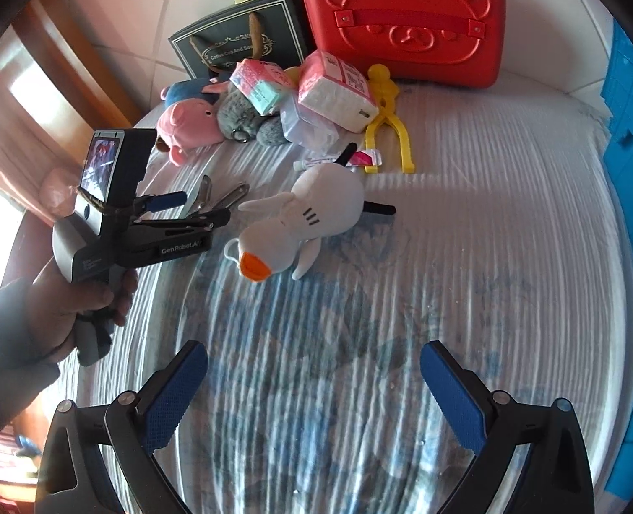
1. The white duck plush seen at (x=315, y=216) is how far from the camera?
20.2 cm
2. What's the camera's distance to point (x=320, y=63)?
24.9 cm
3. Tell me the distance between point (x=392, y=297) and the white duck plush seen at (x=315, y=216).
9.1 cm
